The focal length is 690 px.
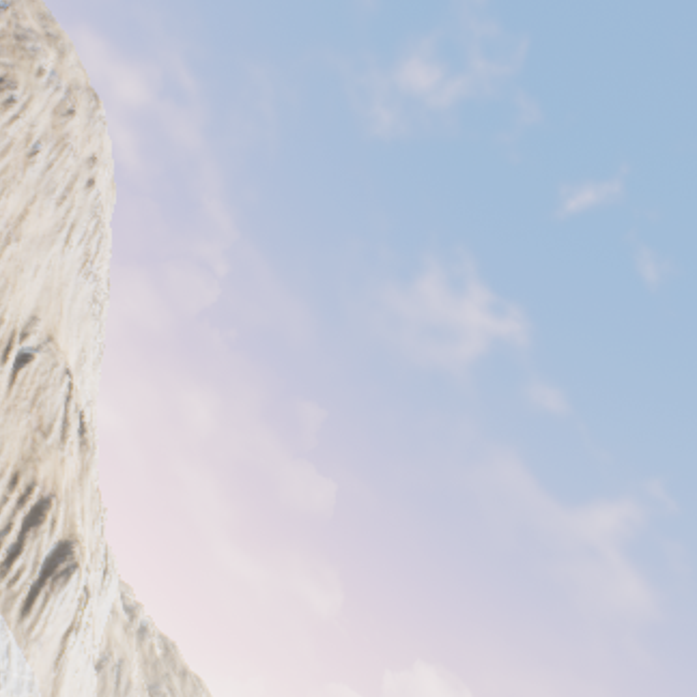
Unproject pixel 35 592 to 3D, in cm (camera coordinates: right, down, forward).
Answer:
(-1833, 1419, 4429)

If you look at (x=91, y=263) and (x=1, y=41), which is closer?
(x=1, y=41)

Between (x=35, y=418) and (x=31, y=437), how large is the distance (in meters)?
1.87

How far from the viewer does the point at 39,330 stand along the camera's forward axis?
58786 millimetres

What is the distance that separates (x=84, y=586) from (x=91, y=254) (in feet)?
121

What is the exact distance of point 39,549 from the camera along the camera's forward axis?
45.7 meters

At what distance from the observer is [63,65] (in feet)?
244

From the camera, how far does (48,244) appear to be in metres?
63.5

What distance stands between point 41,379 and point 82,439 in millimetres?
7452

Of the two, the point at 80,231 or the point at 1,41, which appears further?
the point at 80,231

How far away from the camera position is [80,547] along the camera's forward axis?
50.3 meters

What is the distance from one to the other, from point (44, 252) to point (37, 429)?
17.6 m

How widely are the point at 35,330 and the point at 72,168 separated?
2100cm

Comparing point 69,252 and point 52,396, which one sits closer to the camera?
point 52,396

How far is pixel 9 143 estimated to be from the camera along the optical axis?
188 ft

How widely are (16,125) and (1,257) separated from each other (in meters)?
12.2

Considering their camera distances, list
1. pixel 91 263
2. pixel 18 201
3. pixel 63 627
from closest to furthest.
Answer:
1. pixel 63 627
2. pixel 18 201
3. pixel 91 263

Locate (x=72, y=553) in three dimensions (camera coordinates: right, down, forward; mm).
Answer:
(-17885, 13158, 48493)

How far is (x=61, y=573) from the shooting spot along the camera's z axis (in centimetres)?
4666

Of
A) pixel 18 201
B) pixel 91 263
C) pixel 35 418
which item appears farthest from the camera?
pixel 91 263

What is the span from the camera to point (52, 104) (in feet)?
221

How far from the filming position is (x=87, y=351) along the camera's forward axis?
244 ft

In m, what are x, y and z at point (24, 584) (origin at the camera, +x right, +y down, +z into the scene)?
(-18.60, 13.42, 43.49)
